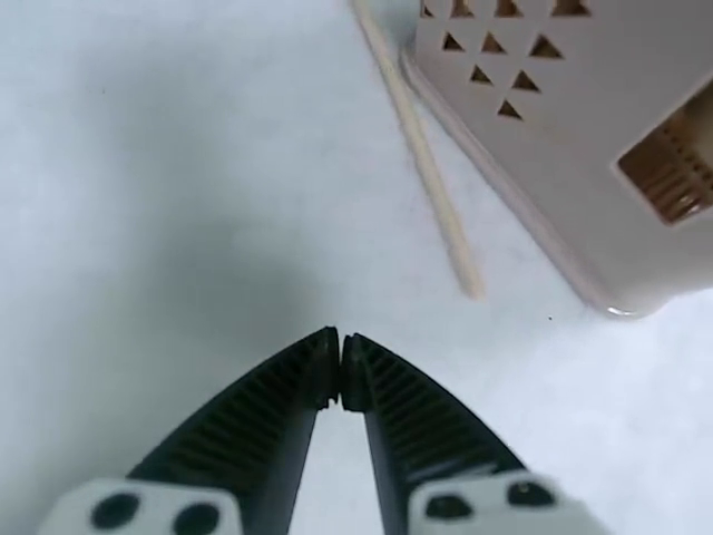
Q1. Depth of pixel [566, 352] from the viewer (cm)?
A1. The depth is 18.4 cm.

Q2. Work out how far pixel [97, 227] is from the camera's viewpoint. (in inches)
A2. It's about 7.3 in away.

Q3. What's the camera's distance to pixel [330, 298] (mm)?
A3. 183 mm or so.

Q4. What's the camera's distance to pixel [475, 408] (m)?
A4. It's roughly 0.178 m from the lens.

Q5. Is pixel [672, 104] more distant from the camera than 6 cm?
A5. yes

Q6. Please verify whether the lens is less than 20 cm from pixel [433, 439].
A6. yes

